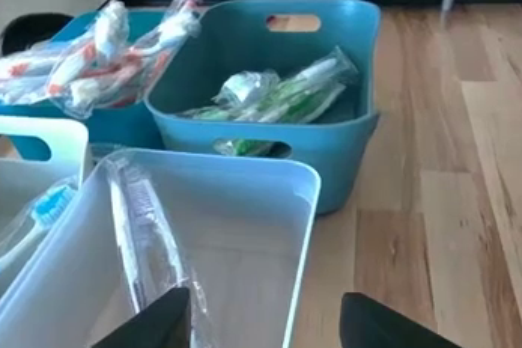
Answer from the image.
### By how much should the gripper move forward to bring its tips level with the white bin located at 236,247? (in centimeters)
Still 19.1 cm.

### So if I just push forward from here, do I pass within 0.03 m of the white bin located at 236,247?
no

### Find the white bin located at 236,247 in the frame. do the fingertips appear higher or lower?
In the frame, the fingertips appear lower than the white bin located at 236,247.

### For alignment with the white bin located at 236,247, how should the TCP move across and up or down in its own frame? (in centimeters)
The gripper should go 0.3 cm to the left and 5.7 cm down.

